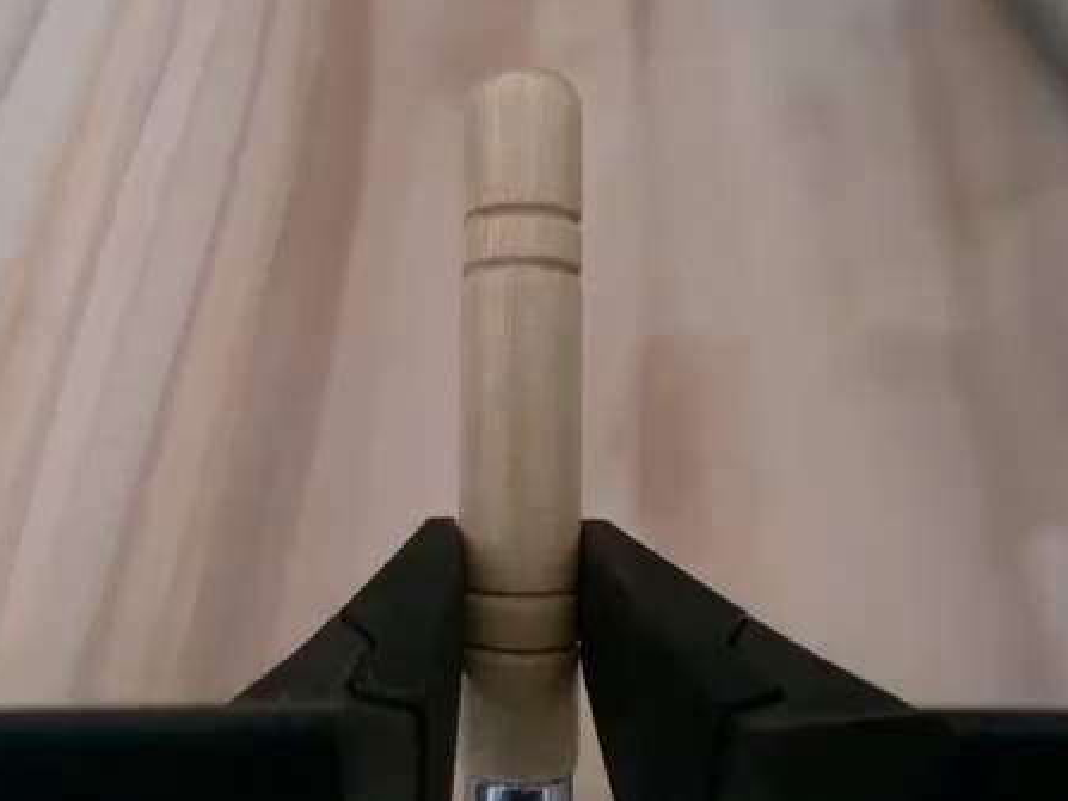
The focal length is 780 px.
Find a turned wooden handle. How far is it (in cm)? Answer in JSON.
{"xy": [522, 350], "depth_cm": 9.8}
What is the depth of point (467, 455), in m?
0.10
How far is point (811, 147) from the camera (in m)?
0.34
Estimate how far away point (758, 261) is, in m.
0.31
